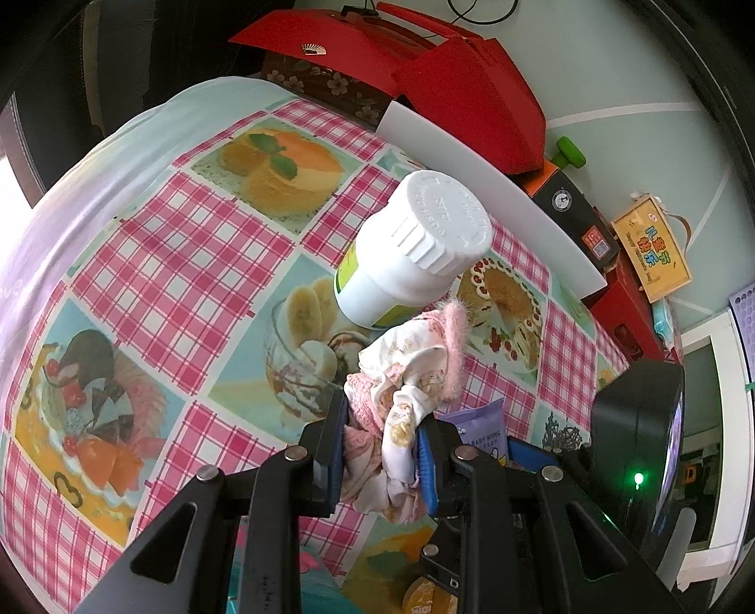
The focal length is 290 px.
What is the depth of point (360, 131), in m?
0.259
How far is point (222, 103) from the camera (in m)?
0.204
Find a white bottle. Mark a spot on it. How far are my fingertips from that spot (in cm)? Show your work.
Where the fingertips would meet: pixel (375, 400), depth ≈ 13.1 cm
White bottle: pixel (410, 250), depth ≈ 11.5 cm
Forward = object depth - fingertip depth = 11.5 - 13.1 = -1.6 cm
Right of the fingertips ≈ 1.4 cm
Down from the fingertips ≈ -6.5 cm
Distance = √(forward² + right² + down²) = √((-1.6)² + 1.4² + (-6.5)²) = 6.8 cm
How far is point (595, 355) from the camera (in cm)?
30.2
